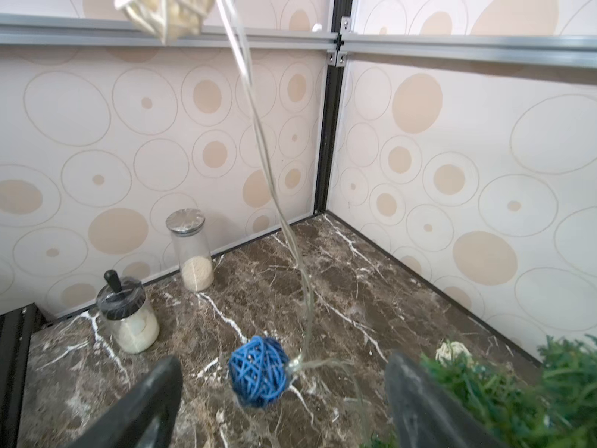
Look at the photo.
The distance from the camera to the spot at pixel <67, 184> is 41.0 centimeters.
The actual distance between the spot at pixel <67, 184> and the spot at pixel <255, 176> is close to 37.9 centimeters.
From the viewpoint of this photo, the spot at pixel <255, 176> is 65.1 centimeters away.
